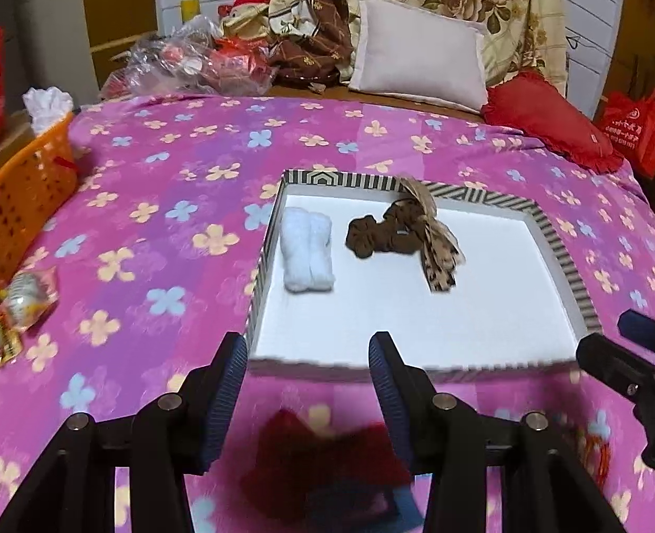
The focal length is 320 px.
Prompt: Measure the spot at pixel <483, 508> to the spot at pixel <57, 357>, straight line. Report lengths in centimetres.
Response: 32.3 centimetres

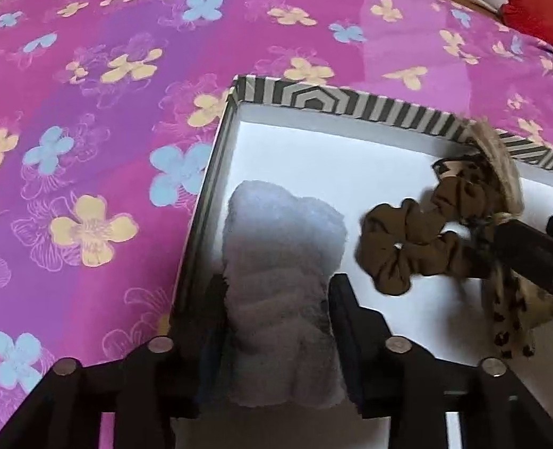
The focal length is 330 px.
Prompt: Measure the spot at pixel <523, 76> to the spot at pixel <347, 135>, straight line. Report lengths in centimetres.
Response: 26.5 centimetres

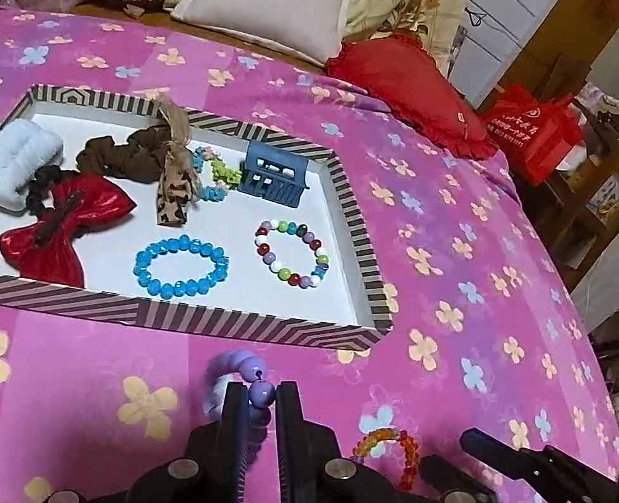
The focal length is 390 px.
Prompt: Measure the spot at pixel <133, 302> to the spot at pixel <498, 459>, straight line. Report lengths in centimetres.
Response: 25.8 centimetres

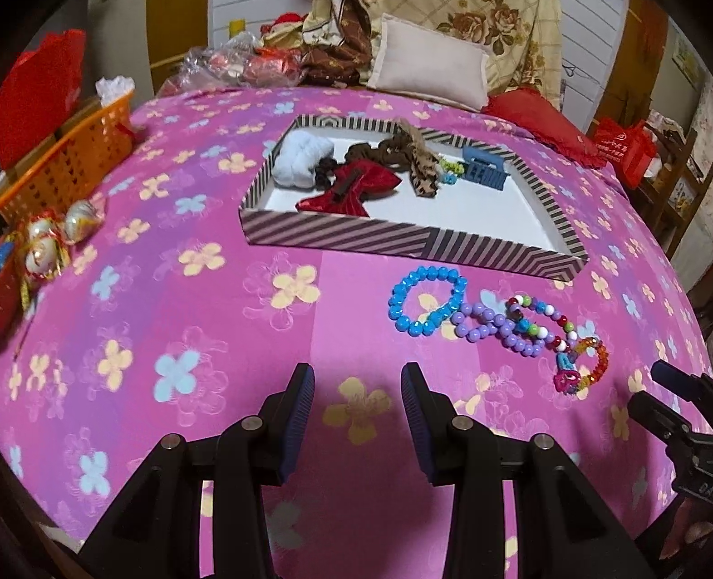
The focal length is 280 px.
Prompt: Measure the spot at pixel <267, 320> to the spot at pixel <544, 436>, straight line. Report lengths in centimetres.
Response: 16.9 centimetres

